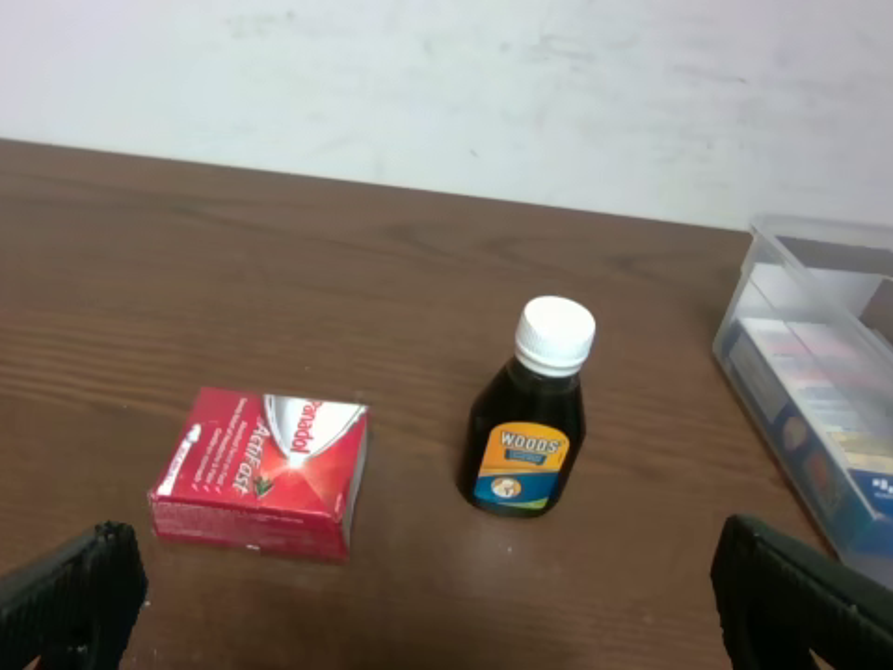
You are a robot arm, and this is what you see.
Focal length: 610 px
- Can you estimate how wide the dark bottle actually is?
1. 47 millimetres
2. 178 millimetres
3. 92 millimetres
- 1
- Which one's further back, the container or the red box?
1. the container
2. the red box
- 1
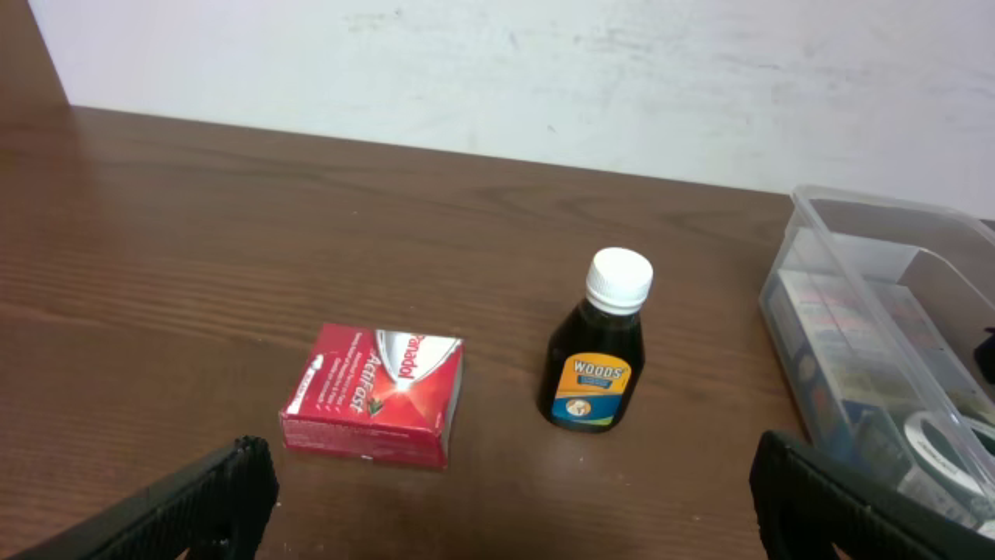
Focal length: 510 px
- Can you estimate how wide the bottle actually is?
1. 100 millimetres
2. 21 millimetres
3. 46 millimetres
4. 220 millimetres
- 3
